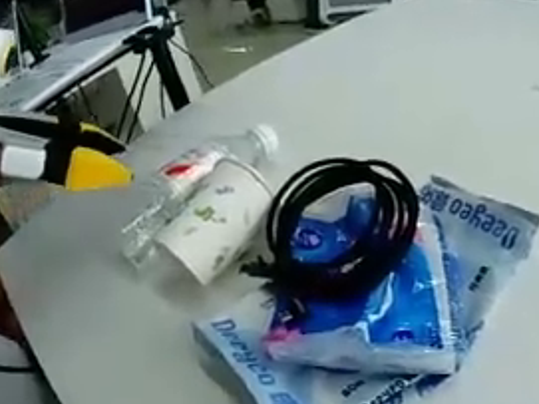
narrower than 3 inches, the white paper cup at 219,219? Yes or no? Yes
How far into the scene is the white paper cup at 219,219, counting from the camera, in inches? Roughly 11.0 inches
How far does the white paper cup at 219,219 extend at its longest, in inches? Roughly 3.3 inches
Estimate, in the real 3D scene, the distance from the white paper cup at 219,219 to the bottle at 176,180. (in inches) Roughly 3.1 inches
